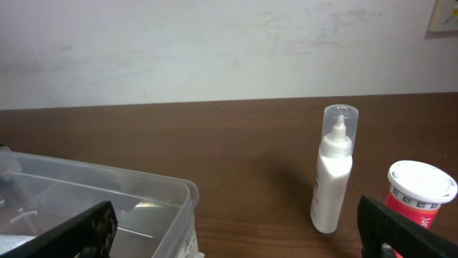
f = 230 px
To be level with the container at (x=424, y=186), the gripper must still advance 73 millimetres.
The gripper's remaining advance to be level with the white spray bottle is 115 millimetres.
With the gripper as reference, the container at (x=424, y=186) sits to the right.
